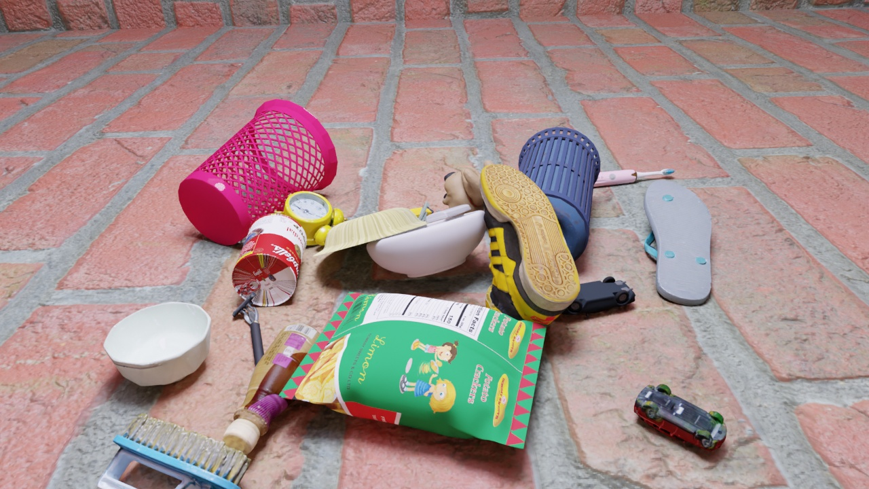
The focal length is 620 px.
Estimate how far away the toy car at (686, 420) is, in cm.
64.2
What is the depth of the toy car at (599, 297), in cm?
83.0
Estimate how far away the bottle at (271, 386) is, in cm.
68.2
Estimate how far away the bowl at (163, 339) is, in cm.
74.0
